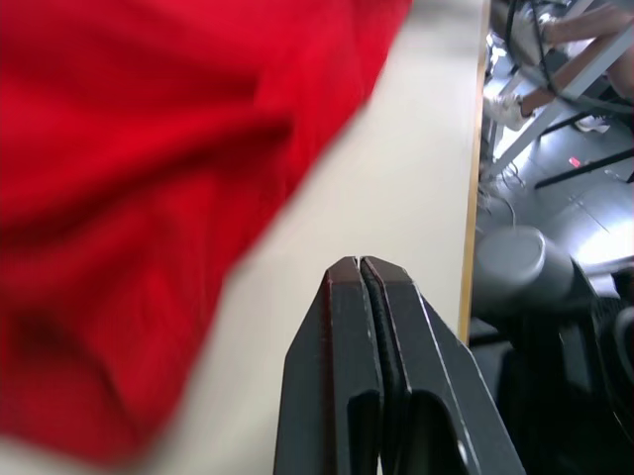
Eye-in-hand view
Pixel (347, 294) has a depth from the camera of 7 centimetres.
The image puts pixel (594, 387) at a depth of 29 centimetres.
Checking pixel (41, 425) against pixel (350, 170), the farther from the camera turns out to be pixel (350, 170).
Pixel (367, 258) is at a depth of 9 centimetres.
